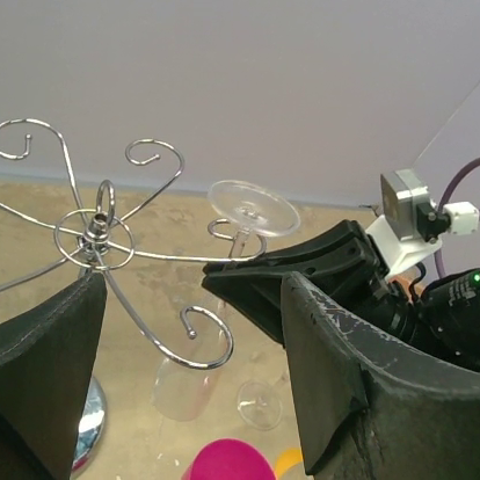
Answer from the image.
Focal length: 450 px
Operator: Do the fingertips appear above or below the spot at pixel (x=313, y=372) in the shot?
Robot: above
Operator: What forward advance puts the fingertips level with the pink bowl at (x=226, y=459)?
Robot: 0.024 m
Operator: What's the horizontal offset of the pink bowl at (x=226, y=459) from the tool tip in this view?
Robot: 0.016 m to the right
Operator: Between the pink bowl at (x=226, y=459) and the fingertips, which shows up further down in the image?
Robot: the pink bowl at (x=226, y=459)
